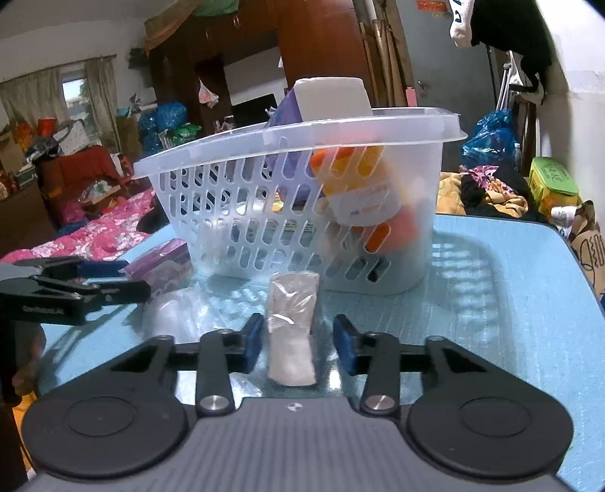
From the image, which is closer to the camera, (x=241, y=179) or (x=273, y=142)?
(x=273, y=142)

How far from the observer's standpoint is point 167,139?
2698 millimetres

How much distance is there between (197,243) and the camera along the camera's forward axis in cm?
25.6

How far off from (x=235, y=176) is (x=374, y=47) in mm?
2542

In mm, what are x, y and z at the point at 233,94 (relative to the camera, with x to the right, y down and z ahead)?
(-818, -1946, 3004)

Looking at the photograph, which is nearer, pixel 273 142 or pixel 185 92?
pixel 273 142

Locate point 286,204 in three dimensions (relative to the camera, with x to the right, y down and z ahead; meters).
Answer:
(-0.009, -0.034, 0.194)

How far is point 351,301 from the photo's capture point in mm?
206

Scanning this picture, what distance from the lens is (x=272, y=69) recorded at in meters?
2.643

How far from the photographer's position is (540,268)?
182 mm

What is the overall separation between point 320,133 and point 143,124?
11.335 ft

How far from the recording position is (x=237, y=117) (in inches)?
113.34

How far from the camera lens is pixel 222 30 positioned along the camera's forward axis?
2118mm

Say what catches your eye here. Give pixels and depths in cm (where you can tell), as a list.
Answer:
- clear plastic bag (174, 314)
- clear-wrapped white packet (293, 329)
- orange bottle (363, 193): 16.6 cm
- white block (333, 98): 19.4 cm

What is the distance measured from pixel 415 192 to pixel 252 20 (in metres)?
2.856

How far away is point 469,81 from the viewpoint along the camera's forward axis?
69.39 inches

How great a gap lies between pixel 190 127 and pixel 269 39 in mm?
1295

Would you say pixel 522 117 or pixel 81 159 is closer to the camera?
pixel 522 117
